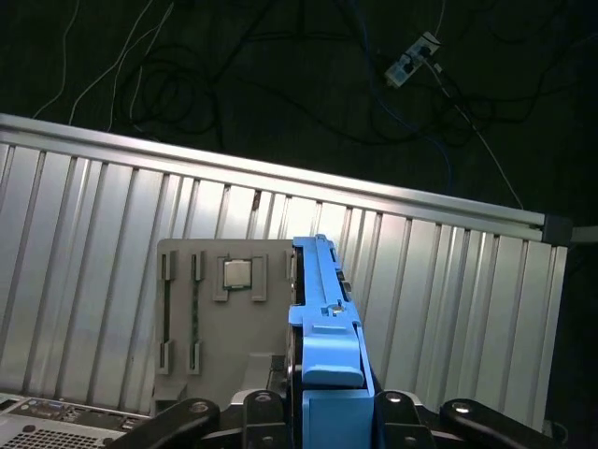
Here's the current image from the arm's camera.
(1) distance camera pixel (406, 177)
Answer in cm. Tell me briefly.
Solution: Along the camera's viewing axis, pixel (406, 177) is 129.5 cm out.
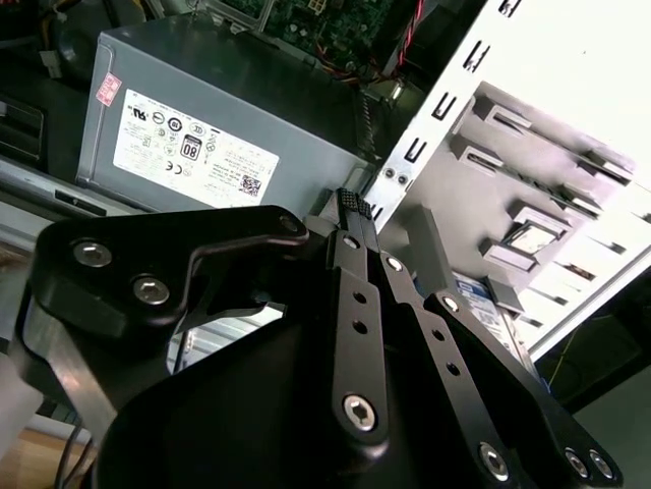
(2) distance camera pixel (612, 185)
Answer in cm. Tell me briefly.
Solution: Along the camera's viewing axis, pixel (612, 185) is 36.2 cm out.
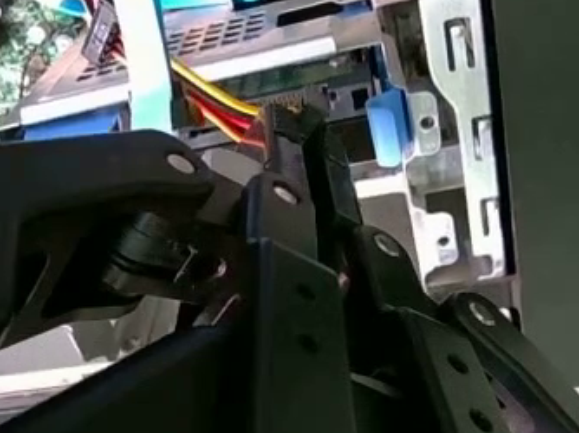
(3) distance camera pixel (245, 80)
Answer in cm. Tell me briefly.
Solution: Along the camera's viewing axis, pixel (245, 80) is 17.7 cm out.
